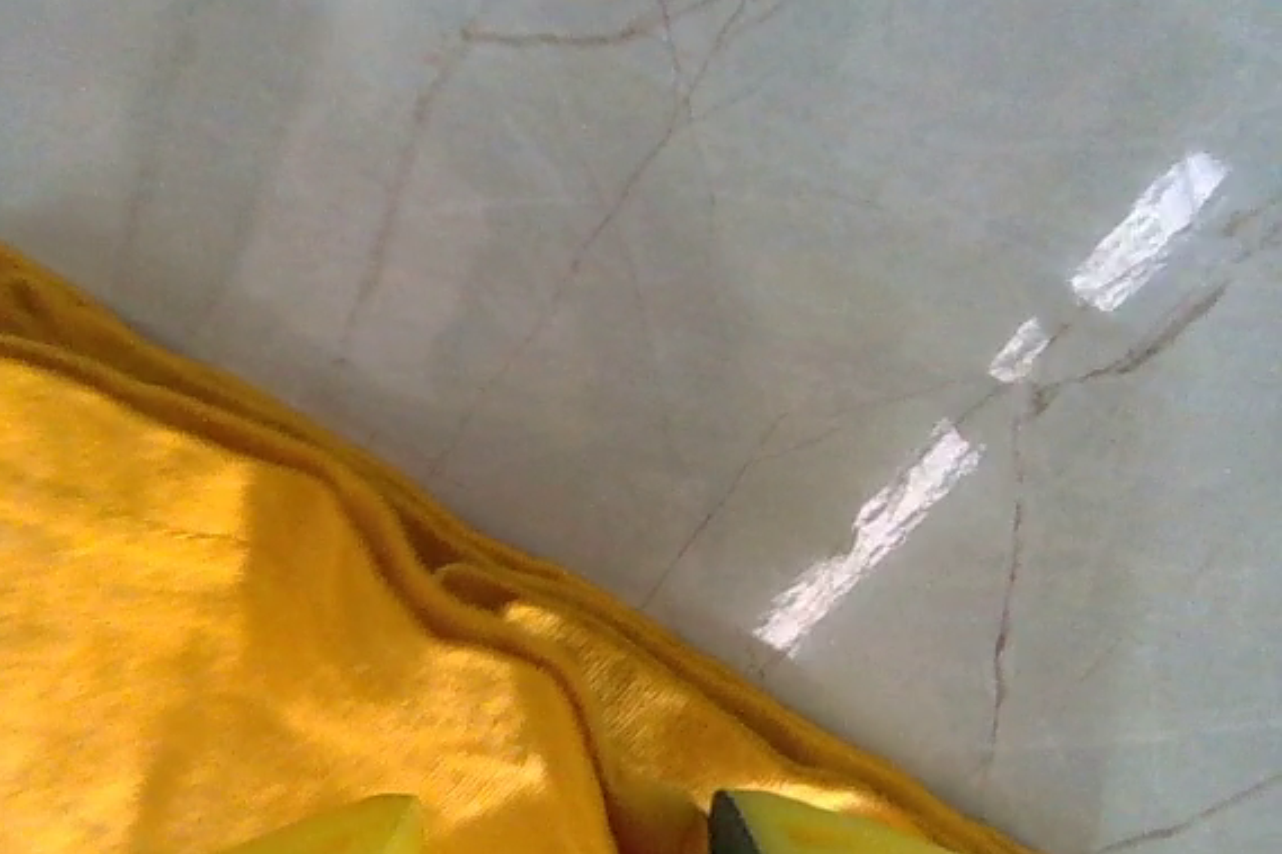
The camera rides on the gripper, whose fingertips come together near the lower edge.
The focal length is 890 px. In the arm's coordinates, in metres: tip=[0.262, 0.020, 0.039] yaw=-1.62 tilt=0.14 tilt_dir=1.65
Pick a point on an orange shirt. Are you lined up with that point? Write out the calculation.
Orange shirt: pixel (136, 683)
Spot straight below the gripper: (582, 746)
Error right in the image ≈ -0.059 m
Error up in the image ≈ 0.001 m
Image right, in the arm's axes = (cos(yaw), sin(yaw)) = (cos(-1.62), sin(-1.62)) = (-0.049, -0.999)
Image up, in the arm's axes = (-sin(yaw), cos(yaw)) = (0.999, -0.049)
Move = error right * image right + error up * image up = -0.059 * (-0.049, -0.999) + 0.001 * (0.999, -0.049) = (0.004, 0.059) m
Goal = tip + move = (0.262, 0.020) + (0.004, 0.059) = (0.266, 0.079) m
Distance to move = sqrt(0.004^2 + 0.059^2) = 0.059 m
Lined up (within 0.02 m)? 0.059 >= 0.02, so no
